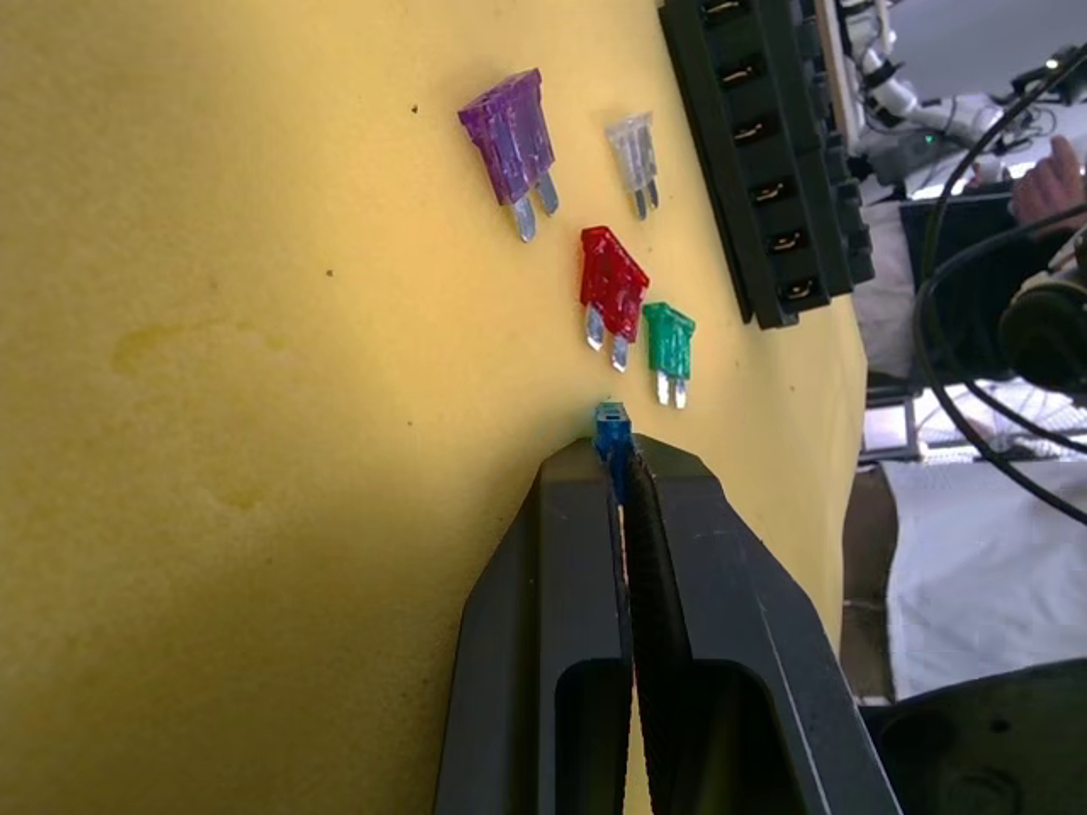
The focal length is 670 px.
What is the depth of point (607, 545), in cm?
7.1
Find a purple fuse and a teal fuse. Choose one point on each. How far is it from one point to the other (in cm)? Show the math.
Purple fuse: pixel (503, 119), depth ≈ 9.7 cm
Teal fuse: pixel (670, 326), depth ≈ 14.3 cm
Gap across the image ≈ 4.1 cm
Depth gap = 14.3 − 9.7 = 4.6 cm
Total distance = √(gap across the image² + depth gap²) = √(4.1² + 4.6²) = 6.2 cm
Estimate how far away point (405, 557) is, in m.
0.073
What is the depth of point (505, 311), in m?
0.097
